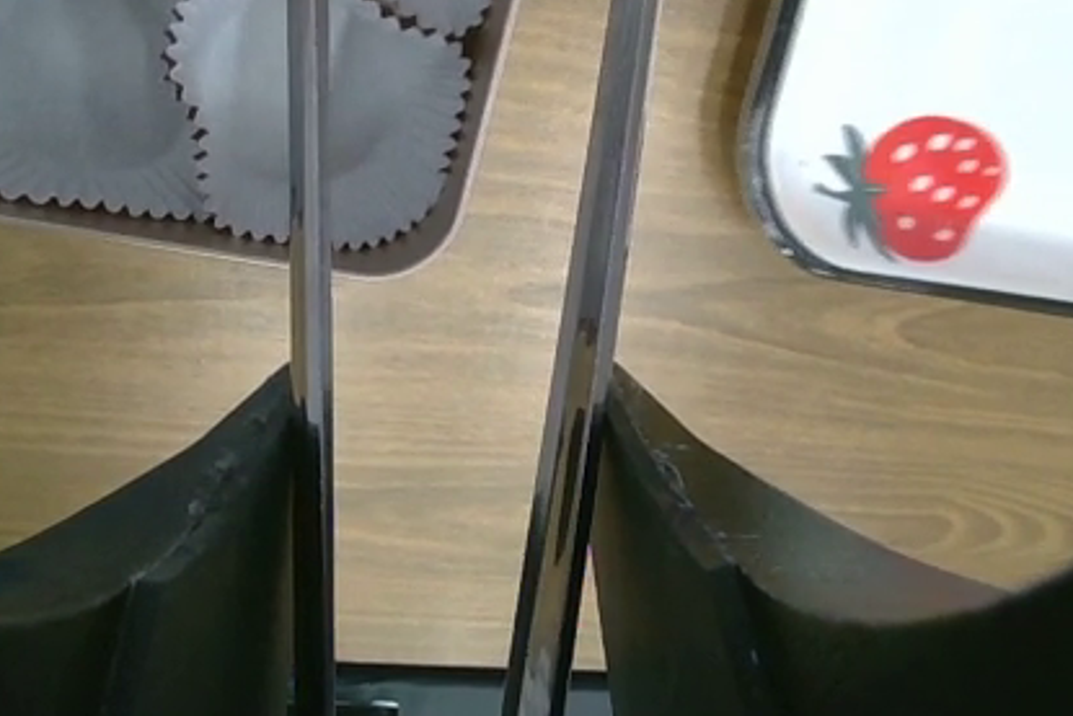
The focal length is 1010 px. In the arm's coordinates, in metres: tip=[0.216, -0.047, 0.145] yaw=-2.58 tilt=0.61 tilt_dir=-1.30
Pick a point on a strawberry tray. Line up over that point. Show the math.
Strawberry tray: pixel (1017, 89)
Spot straight below the gripper: (364, 200)
Error right in the image ≈ 0.204 m
Error up in the image ≈ 0.020 m
Image right, in the arm's axes = (cos(yaw), sin(yaw)) = (cos(-2.58), sin(-2.58)) = (-0.846, -0.533)
Image up, in the arm's axes = (-sin(yaw), cos(yaw)) = (0.533, -0.846)
Move = error right × image right + error up × image up = 0.204 × (-0.846, -0.533) + 0.020 × (0.533, -0.846) = (-0.162, -0.126) m
New position = tip + move = (0.216, -0.047) + (-0.162, -0.126) = (0.054, -0.173) m
Length of the move = √((-0.162)² + (-0.126)²) = 0.205 m
Lined up already (within 0.02 m)? 0.205 ≥ 0.02, so no
